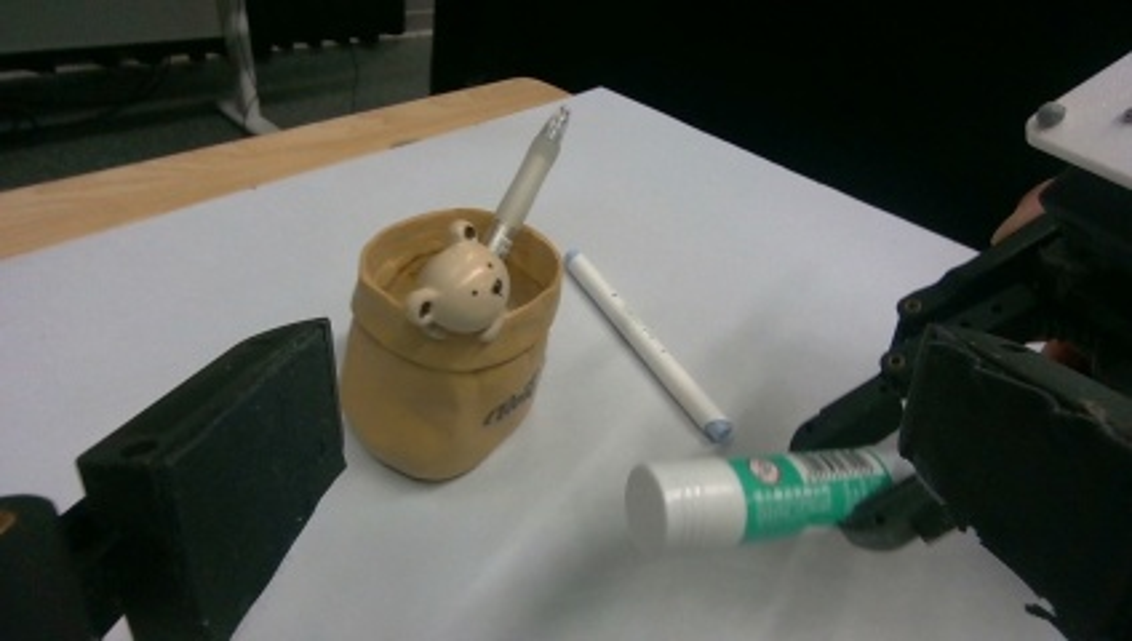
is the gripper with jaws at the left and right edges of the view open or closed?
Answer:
it's open.
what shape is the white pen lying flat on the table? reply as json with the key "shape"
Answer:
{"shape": "cylinder"}
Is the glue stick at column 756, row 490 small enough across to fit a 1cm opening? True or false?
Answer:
false
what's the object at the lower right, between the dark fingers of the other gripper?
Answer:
it's a glue stick with a white cap and a green label.
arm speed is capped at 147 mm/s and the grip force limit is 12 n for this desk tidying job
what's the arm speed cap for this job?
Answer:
147 mm/s
